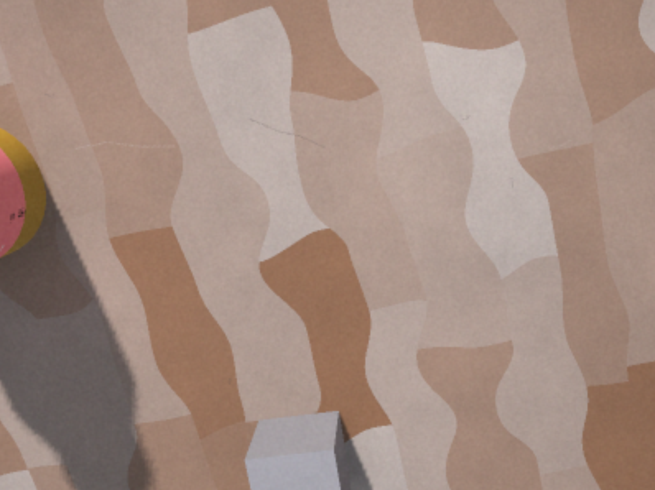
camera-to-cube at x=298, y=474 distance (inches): 9
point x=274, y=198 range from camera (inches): 10
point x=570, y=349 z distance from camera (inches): 10
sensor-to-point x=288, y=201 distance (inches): 10
